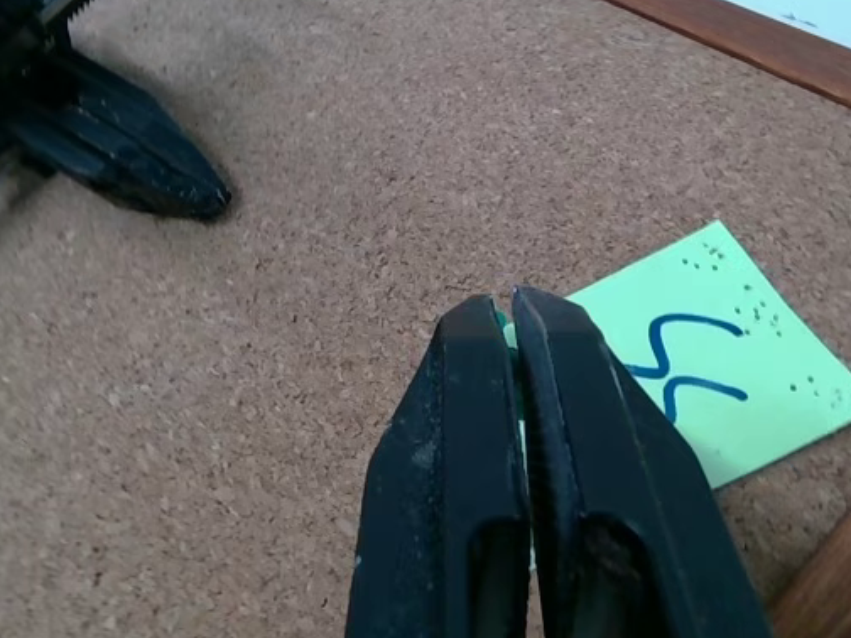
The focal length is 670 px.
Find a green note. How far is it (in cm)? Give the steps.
Location: (694, 313)
Edge pixels: (653, 255), (798, 448)
Size in pixels = sqrt((798 - 653)^2 + (448 - 255)^2) = 241 px
True size ≈ 5.1 cm
Distance = focal length * true size / size in pixels = 670 * 5.1 / 241 = 14.2 cm
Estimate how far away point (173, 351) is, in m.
0.17
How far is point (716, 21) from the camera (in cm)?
20.0
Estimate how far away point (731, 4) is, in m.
0.20
